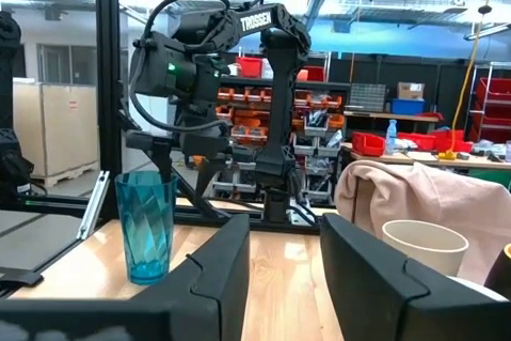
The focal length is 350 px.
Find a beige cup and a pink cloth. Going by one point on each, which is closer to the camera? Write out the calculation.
Beige cup: at (443, 253), depth ≈ 31.4 cm
Pink cloth: at (414, 192), depth ≈ 43.6 cm
Comparison: 31.4 < 43.6
Answer: beige cup
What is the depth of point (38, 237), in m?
2.545
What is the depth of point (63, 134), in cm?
358.1
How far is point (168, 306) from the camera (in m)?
0.036
